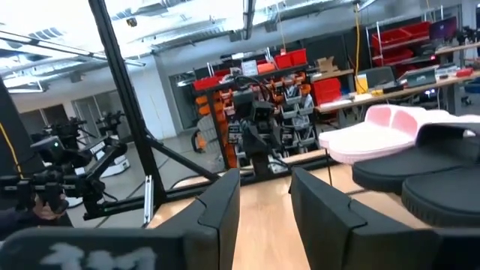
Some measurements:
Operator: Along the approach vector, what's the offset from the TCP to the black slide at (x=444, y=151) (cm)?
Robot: 19.5 cm.
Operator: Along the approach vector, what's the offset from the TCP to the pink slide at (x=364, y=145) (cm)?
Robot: 29.3 cm.
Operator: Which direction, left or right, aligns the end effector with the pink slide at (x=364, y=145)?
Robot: Right.
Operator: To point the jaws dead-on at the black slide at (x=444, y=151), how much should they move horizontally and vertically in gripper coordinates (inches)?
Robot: 10.1 in to the right, 2.9 in down.
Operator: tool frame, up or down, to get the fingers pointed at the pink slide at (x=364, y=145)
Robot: Down.
